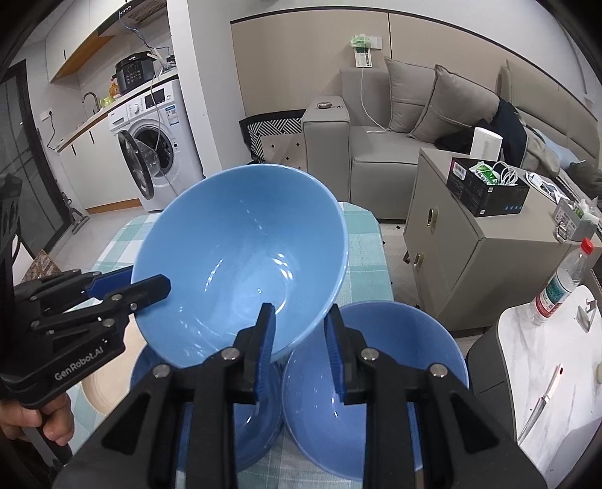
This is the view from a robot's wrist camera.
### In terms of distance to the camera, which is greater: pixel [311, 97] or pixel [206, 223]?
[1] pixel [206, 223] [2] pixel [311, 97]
2

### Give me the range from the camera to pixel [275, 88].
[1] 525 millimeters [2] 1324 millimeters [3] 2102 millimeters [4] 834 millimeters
2

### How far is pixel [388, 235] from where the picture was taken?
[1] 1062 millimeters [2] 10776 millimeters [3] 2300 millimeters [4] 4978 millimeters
1

